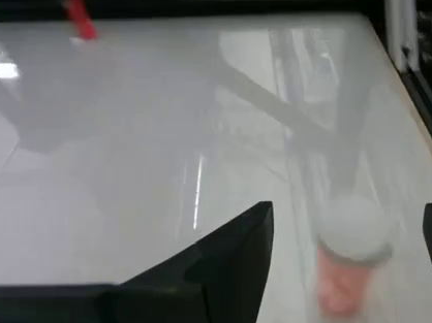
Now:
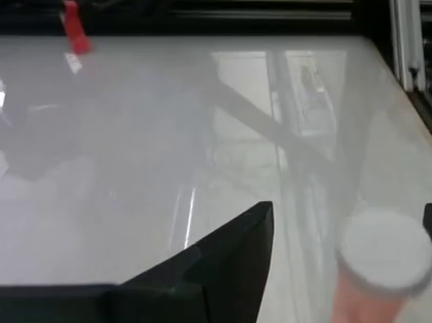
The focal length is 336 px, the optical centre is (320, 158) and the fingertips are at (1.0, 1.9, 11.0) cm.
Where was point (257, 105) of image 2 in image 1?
[261, 84]
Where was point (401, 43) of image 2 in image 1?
[394, 23]
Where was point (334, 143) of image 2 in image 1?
[333, 118]
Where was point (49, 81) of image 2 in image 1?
[57, 63]
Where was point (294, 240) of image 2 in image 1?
[300, 206]
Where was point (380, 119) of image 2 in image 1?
[375, 97]
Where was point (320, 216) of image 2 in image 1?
[325, 183]
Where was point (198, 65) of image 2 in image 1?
[202, 47]
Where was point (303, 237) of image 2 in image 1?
[310, 204]
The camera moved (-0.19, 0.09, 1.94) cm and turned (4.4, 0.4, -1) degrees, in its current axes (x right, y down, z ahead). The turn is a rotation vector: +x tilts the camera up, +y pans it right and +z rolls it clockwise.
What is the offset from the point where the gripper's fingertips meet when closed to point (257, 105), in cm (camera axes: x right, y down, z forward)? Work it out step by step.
Match in image 1: (261, 84)
Lens distortion: small
Without the rotation = (261, 84) rotated by (-4.4, -0.4, 1) degrees = (260, 110)
Disparity in y = 110 - 105 = 5 px, too small to triangulate
Depth by eye ≈ 25.2 cm
Right of the camera = (x - centre x) × depth / focal length = (257 - 320) × 25.2 / 336 = -4.7 cm
Down from the camera = (y - centre y) × depth / focal length = (105 - 158) × 25.2 / 336 = -4.0 cm
Offset = (right, down, depth) - fingertips = (-4.7, -4.0, 25.2) - (1.0, 1.9, 11.0) = (-5.7, -5.9, 14.2) cm
Between the fingers? no
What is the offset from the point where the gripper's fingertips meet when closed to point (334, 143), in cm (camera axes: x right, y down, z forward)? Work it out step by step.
Match in image 1: (333, 118)
Lens distortion: small
Without the rotation = (333, 118) rotated by (-4.4, -0.4, 1) degrees = (331, 144)
Disparity in x = 331 - 334 = -3 px, too small to triangulate
Depth by eye ≈ 22.6 cm
Right of the camera = (x - centre x) × depth / focal length = (334 - 320) × 22.6 / 336 = 0.9 cm
Down from the camera = (y - centre y) × depth / focal length = (143 - 158) × 22.6 / 336 = -1.0 cm
Offset = (right, down, depth) - fingertips = (0.9, -1.0, 22.6) - (1.0, 1.9, 11.0) = (-0.1, -2.9, 11.6) cm
Between the fingers? no
